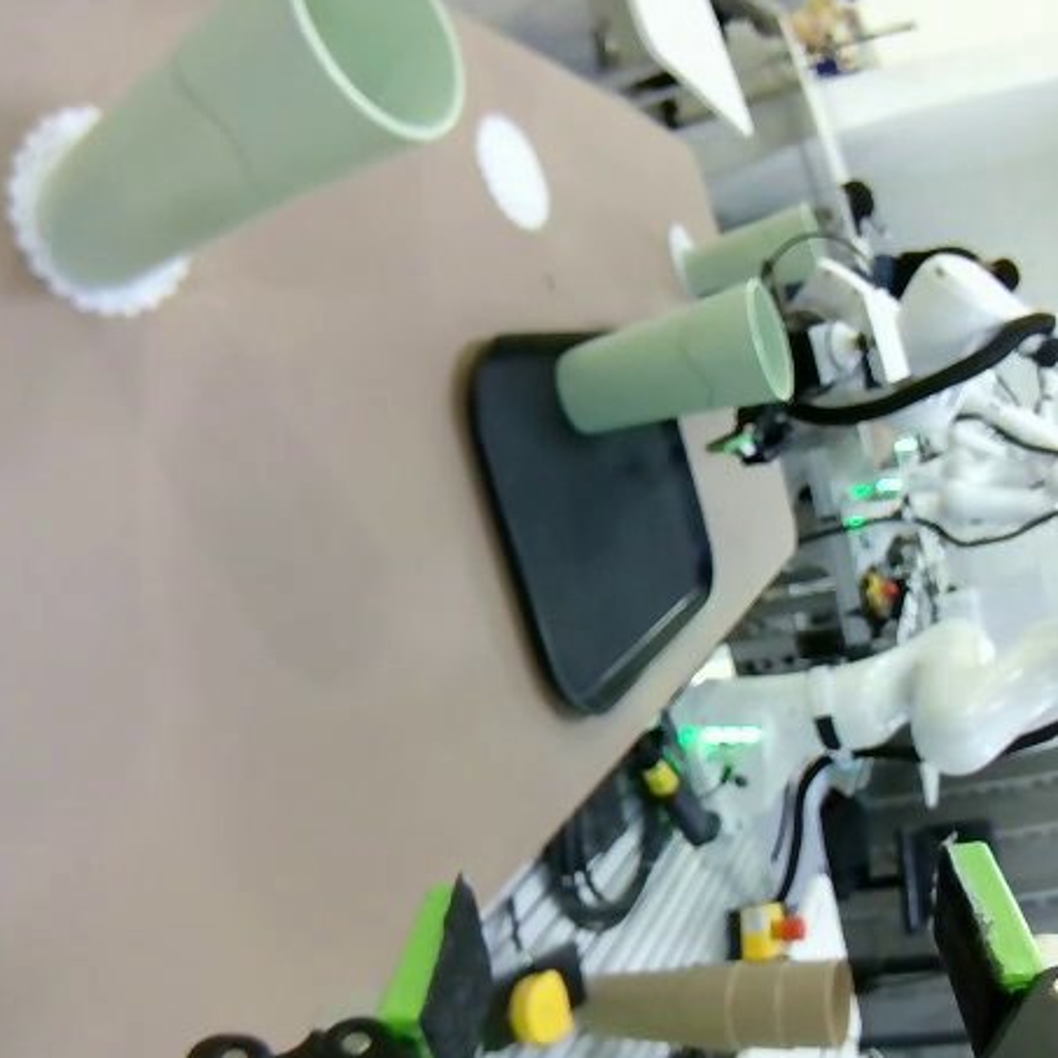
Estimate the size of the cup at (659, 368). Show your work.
Real span: about 17.1 cm
Endpoints: (559, 396), (782, 336)
Apparent span = sqrt((782 - 559)^2 + (396 - 336)^2) = 231 px
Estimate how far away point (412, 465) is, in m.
0.452
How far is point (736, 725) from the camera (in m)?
1.070
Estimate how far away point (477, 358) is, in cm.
51.1
